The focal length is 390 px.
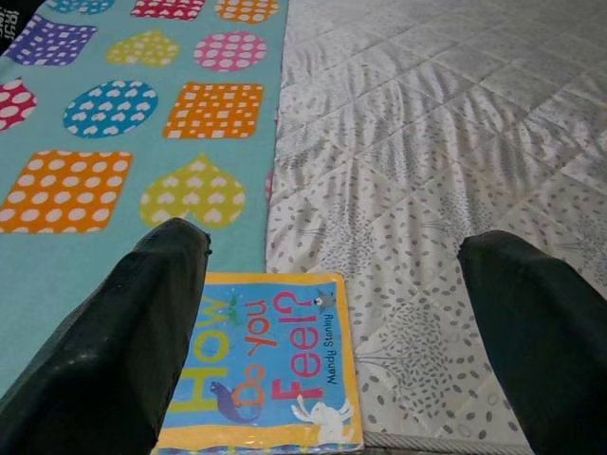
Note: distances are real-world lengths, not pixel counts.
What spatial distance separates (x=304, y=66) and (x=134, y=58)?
0.296 metres

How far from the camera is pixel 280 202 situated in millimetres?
477

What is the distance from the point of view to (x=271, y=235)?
17.53 inches

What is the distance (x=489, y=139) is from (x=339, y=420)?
17.25 inches

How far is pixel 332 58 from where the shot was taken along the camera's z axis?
67.9 cm

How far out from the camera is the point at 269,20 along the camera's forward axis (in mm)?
755

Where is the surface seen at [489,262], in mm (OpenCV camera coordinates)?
(43, 8, 88)

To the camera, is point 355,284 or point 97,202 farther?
point 97,202

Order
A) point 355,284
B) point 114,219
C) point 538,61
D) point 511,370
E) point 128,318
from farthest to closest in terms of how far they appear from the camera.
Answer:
point 538,61, point 114,219, point 355,284, point 511,370, point 128,318

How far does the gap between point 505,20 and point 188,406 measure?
0.884 m

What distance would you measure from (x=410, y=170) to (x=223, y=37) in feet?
1.470

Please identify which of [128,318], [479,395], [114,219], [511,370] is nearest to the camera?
[128,318]

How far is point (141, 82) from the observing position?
2.038ft

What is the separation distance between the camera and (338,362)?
1.153 ft

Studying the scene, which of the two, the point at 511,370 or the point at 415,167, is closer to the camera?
the point at 511,370

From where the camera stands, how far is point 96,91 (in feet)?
1.988

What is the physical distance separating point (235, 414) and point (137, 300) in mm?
295

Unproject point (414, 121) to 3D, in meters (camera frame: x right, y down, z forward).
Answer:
(0.167, -0.155, 0.572)

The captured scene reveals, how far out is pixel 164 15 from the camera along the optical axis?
75.2 cm

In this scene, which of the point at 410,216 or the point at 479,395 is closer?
the point at 479,395

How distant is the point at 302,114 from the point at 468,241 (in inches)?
20.18

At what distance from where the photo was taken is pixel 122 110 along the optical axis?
1.899 ft

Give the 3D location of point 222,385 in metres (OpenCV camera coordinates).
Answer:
(-0.070, 0.138, 0.333)
